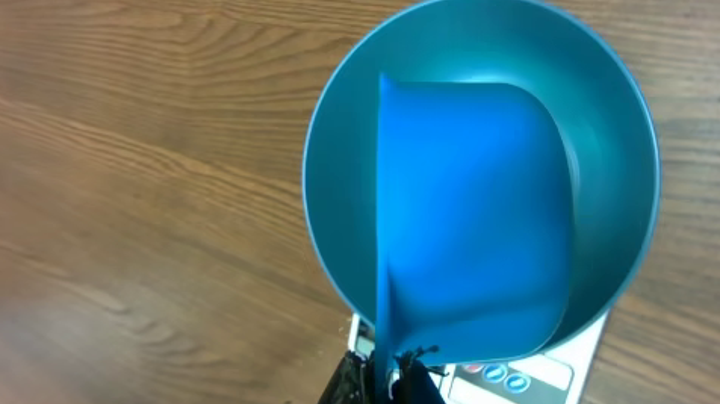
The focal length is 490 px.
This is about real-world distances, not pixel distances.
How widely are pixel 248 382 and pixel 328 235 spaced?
0.719 feet

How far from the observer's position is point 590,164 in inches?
9.35

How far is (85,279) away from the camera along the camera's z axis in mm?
533

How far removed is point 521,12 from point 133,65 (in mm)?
402

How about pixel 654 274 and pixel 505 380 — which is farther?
pixel 505 380

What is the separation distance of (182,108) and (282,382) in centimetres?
25.5

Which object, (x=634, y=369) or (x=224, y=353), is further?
(x=224, y=353)

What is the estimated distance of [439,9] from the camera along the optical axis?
0.225 m

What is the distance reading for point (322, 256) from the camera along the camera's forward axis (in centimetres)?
25.5

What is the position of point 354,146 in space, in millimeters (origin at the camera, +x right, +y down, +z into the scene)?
(-2, -32, 281)

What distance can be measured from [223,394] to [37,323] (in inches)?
11.41

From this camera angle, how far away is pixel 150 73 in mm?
476

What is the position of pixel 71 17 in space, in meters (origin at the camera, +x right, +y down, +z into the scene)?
(-0.304, -0.196, 0.539)

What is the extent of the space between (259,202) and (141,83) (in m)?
0.184

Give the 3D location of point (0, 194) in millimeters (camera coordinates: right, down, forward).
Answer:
(-430, -9, 617)

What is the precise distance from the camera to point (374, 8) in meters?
0.353

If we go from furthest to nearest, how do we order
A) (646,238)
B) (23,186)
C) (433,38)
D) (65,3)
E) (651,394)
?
(23,186) → (65,3) → (651,394) → (433,38) → (646,238)

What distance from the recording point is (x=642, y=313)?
26.9 cm

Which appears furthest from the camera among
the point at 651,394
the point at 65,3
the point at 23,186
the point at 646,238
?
the point at 23,186

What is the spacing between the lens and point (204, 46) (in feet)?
1.439

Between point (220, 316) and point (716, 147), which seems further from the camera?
point (220, 316)

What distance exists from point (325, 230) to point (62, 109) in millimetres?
432

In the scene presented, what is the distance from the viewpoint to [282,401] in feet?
1.318
